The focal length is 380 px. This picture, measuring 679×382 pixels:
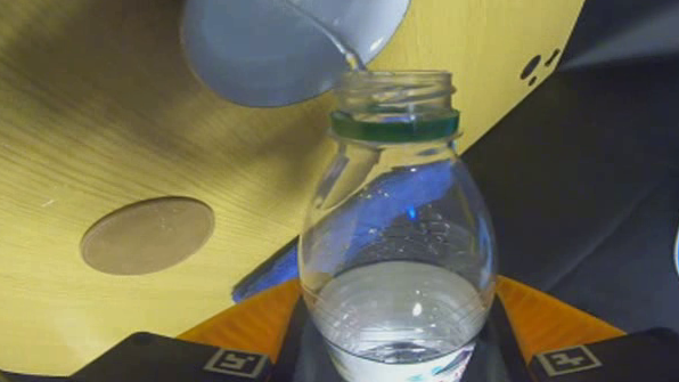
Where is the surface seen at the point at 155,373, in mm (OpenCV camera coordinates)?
(-47, 51, 73)

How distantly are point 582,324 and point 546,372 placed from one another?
0.112 ft

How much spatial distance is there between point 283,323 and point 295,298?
0.020 metres

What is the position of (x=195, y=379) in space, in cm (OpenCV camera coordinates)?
(-3.6, 5.0, 7.3)

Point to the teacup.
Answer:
[293, 10]

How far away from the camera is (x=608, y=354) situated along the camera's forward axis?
0.221ft

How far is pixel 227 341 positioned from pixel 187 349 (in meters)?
0.015

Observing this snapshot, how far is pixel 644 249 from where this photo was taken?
1.176 ft

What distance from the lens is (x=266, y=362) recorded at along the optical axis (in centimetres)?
8.5

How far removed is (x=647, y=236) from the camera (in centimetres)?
35.9

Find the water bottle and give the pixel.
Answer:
(395, 238)

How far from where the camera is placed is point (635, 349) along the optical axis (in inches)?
2.56

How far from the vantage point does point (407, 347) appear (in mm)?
100

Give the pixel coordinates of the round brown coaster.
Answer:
(147,235)

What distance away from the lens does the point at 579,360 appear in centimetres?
6.8

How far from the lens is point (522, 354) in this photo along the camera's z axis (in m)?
0.082
